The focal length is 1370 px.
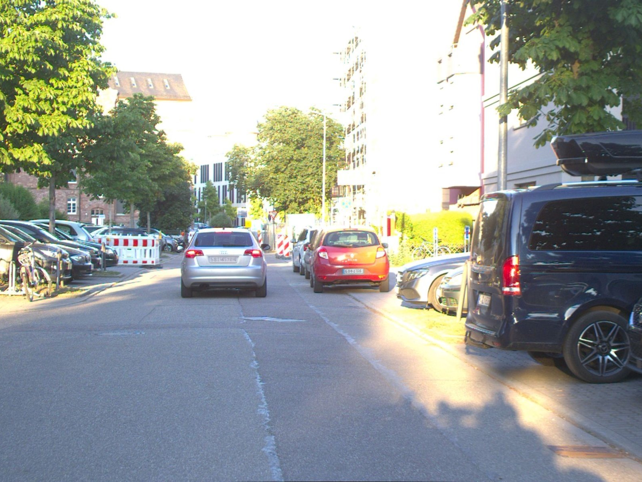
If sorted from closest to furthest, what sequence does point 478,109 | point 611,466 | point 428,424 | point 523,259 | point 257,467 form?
point 257,467 → point 611,466 → point 428,424 → point 523,259 → point 478,109

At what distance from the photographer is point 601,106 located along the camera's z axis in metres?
18.3

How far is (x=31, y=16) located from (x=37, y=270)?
5.33 metres

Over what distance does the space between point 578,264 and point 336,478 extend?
17.2ft

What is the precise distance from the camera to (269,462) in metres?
8.95

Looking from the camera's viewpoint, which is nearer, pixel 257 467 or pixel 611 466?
pixel 257 467

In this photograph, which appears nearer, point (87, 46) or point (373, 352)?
point (373, 352)

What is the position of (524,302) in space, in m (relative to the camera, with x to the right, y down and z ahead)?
(1.92, 0.58, 12.96)

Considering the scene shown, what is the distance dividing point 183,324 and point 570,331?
9212mm

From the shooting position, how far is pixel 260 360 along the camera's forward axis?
15.6m

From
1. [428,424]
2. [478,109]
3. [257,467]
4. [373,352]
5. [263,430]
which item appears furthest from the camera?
[478,109]

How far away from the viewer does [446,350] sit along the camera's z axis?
17.7 metres

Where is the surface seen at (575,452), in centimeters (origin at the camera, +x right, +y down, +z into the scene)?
(180, 148, 973)

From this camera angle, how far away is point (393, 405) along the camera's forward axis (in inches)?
469

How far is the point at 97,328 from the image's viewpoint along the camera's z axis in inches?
802

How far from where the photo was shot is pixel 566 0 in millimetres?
17677

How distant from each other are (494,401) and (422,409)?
1.11 metres

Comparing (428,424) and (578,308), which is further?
(578,308)

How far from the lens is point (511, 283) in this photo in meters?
13.2

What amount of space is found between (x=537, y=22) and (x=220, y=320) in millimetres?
6810

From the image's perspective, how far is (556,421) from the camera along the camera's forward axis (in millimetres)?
11397

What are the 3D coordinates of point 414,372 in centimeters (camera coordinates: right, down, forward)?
(101, 141, 1491)

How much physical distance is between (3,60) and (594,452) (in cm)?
1935
